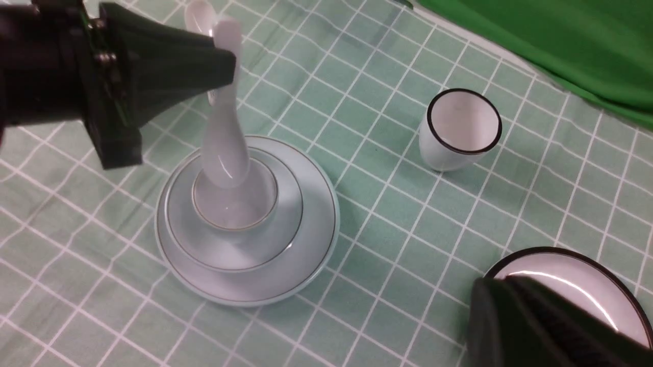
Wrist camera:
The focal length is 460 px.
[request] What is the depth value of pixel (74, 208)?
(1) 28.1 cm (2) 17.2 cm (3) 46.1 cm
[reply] 3
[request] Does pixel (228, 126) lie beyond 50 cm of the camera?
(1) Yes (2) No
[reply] 2
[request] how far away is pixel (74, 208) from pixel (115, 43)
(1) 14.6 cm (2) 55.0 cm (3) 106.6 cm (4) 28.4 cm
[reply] 4
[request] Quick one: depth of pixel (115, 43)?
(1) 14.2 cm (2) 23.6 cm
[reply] 2
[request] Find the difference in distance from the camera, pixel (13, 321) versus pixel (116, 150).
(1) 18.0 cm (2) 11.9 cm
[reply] 1
